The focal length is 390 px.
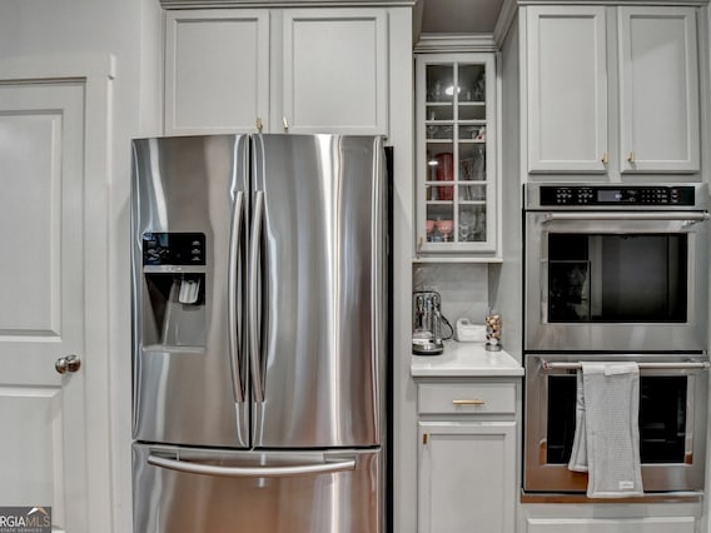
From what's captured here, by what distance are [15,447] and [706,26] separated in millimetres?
3338

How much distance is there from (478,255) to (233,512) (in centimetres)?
153

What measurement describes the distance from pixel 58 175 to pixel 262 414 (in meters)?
1.28

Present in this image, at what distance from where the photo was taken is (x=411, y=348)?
5.32 ft

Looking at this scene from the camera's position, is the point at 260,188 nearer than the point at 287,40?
Yes

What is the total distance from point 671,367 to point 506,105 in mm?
1356

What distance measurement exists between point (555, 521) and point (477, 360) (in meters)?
0.70

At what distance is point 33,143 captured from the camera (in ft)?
5.42

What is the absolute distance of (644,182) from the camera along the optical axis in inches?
61.8

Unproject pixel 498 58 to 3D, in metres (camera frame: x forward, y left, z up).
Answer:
(1.98, -0.74, 1.07)

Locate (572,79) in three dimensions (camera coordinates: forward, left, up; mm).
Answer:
(1590, -906, 779)

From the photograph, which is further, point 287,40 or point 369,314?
point 287,40

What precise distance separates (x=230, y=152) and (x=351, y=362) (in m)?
0.85

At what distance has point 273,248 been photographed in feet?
4.53

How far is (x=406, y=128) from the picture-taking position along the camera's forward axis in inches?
64.6

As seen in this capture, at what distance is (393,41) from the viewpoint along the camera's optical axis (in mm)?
1652

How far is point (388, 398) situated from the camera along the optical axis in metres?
1.52

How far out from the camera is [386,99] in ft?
5.41

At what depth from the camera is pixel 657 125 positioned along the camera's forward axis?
1.56m

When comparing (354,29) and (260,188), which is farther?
(354,29)

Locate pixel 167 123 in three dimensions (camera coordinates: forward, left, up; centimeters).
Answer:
(173, 81, 62)
